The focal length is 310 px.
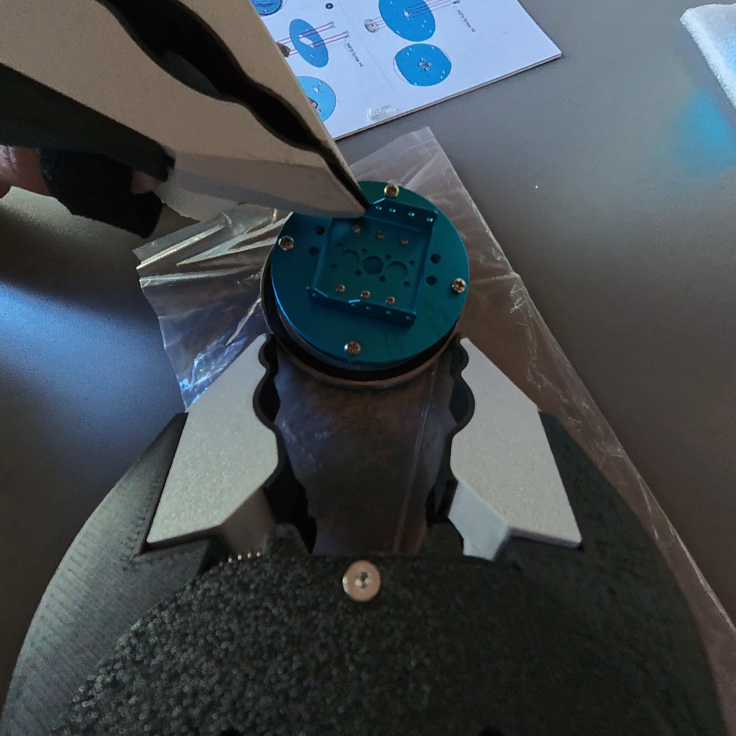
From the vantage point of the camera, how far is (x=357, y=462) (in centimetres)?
13.9

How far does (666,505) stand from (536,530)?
127 millimetres

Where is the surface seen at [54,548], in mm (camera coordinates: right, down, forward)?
(-131, 76, 129)

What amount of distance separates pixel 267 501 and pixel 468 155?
0.21 meters

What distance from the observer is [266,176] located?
0.10m

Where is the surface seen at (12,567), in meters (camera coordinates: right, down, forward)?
(-0.146, 0.082, 0.127)

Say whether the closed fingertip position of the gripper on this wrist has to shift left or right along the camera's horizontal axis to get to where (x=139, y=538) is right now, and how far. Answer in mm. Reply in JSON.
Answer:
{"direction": "left", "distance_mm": 43}

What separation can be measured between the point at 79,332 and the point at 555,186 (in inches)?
10.35

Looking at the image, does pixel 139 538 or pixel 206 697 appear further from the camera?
pixel 139 538

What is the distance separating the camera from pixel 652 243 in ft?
0.55

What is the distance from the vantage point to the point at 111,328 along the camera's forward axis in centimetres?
15.2

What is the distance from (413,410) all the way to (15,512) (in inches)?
6.97

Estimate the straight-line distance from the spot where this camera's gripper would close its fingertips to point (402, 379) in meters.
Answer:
0.03

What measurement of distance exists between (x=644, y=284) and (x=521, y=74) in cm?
15.3

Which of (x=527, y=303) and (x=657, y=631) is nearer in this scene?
(x=657, y=631)

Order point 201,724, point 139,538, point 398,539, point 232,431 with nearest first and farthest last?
point 201,724, point 139,538, point 232,431, point 398,539

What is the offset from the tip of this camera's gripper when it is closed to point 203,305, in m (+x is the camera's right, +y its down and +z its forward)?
(-0.082, -0.016, 0.003)

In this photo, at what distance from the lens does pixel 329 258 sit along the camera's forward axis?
0.408 ft

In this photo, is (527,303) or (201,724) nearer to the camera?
(201,724)

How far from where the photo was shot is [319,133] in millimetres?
101

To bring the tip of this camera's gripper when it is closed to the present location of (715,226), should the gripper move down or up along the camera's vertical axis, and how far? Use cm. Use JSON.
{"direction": "up", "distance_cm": 6.2}

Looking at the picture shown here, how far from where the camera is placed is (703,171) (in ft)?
0.58

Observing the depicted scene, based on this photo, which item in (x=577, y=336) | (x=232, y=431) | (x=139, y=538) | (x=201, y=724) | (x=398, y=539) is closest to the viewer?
(x=201, y=724)

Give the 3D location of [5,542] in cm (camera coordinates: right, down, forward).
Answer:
(-15.2, 7.3, 12.9)

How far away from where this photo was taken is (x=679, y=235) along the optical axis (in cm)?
16.8

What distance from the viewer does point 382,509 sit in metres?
0.13

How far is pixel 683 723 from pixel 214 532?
0.245 feet
